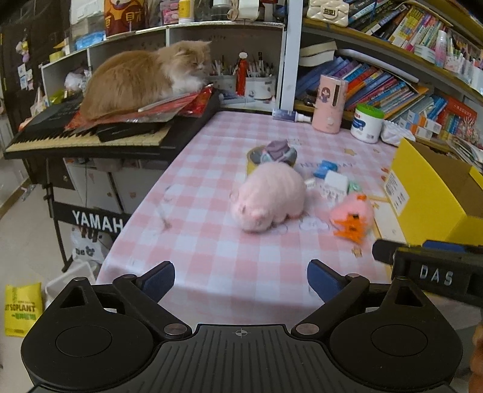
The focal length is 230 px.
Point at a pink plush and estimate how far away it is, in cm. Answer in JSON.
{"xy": [272, 193], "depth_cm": 25.5}
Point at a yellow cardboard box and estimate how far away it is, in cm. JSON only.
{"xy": [435, 193], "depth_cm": 22.1}
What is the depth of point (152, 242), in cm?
26.6
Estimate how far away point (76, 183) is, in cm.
106.3
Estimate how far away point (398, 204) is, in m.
0.32
